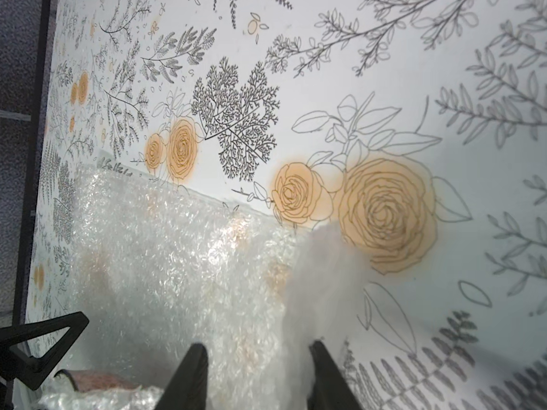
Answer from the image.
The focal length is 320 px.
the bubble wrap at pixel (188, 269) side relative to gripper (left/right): Left.
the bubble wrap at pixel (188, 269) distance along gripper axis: 9.8 centimetres.
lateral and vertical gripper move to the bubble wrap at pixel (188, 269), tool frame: 4.2 centimetres to the left, 5.4 centimetres down.
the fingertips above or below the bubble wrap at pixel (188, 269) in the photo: Below.
